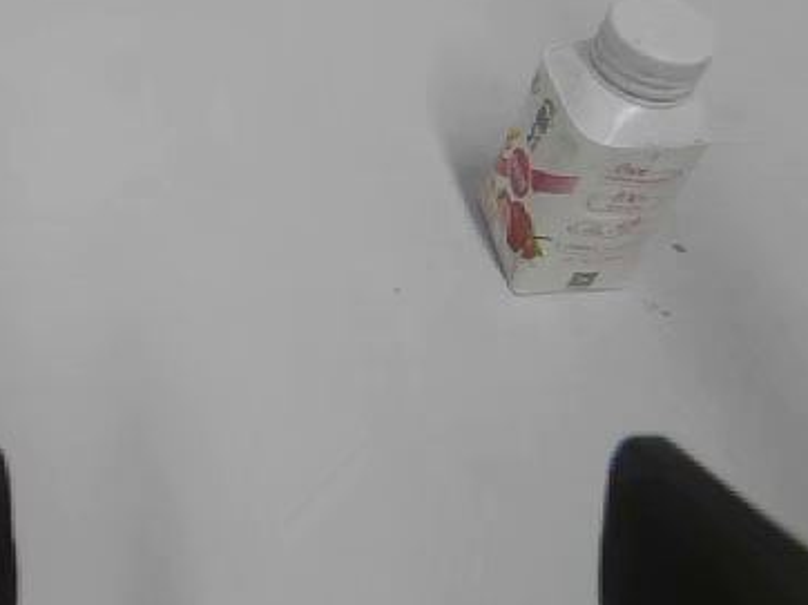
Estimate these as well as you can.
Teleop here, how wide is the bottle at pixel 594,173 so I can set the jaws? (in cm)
~6.0cm
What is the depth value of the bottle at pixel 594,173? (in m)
~0.374m
